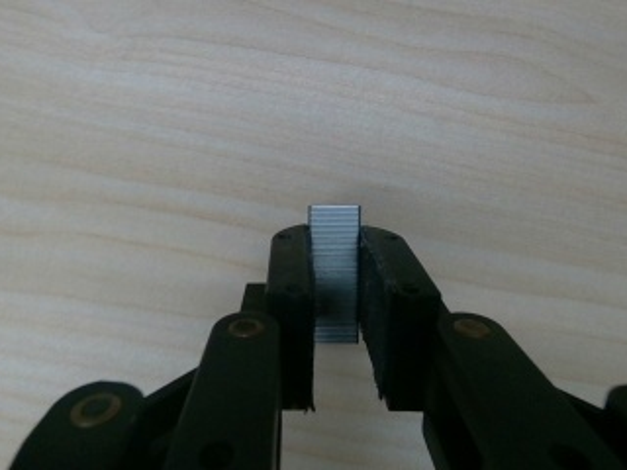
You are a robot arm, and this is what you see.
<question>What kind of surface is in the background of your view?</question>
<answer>It is a light surface with a wood-grain pattern.</answer>
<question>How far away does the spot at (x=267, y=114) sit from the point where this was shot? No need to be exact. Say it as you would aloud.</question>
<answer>Twelve centimetres.</answer>
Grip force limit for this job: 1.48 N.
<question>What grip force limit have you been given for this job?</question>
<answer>My grip force limit for this job is 1.48 N.</answer>
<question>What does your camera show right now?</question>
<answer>My two gripper jaws are holding a small, ridged metallic block above a wood-grain surface.</answer>
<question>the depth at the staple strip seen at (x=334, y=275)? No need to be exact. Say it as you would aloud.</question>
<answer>Ten centimetres.</answer>
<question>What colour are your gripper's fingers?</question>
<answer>My gripper's fingers are black.</answer>
